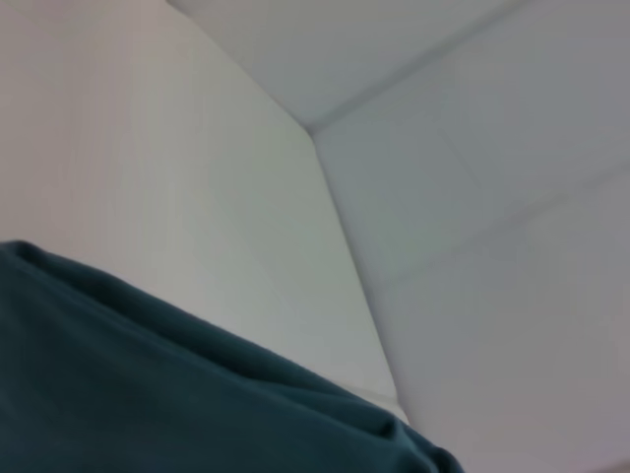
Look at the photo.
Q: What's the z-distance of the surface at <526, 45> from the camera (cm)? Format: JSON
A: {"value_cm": 100.5}
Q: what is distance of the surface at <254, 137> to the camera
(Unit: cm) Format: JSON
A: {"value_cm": 89.7}
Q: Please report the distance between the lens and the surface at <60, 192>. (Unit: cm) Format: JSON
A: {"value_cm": 47.3}
